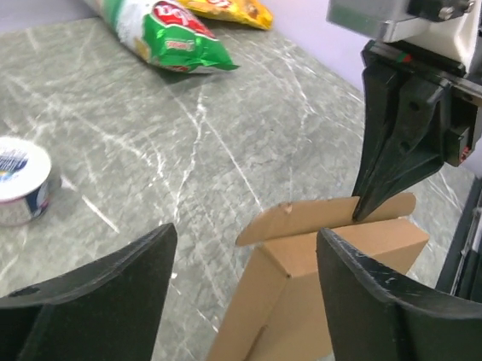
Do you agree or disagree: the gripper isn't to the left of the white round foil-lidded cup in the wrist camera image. Agree.
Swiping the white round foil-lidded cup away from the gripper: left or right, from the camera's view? Left.
